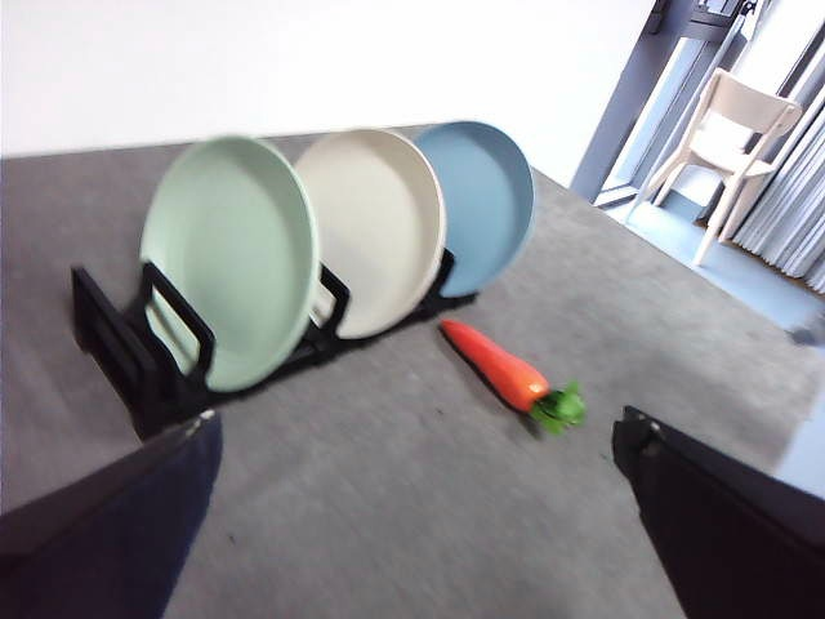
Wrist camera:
**Question:** In an image editor, if I drag the carrot horizontally until it overlaps the gripper, which direction, left or right, do I drag?
**Answer:** left

**Question:** After mirroring the image left-to-right, on which side of the gripper, left or right, would the carrot sit?
**Answer:** left

